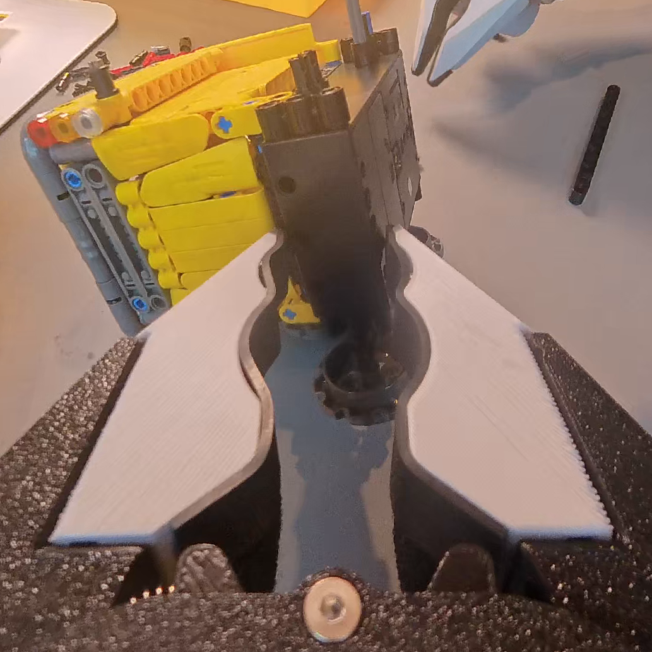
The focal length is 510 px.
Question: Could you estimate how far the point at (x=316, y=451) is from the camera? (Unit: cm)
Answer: about 20.5 cm

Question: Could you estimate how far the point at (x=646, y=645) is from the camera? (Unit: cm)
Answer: about 5.4 cm

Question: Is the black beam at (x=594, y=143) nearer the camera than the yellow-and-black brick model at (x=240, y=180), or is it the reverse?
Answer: the yellow-and-black brick model

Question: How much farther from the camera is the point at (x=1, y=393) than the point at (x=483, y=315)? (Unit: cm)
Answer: about 12.6 cm

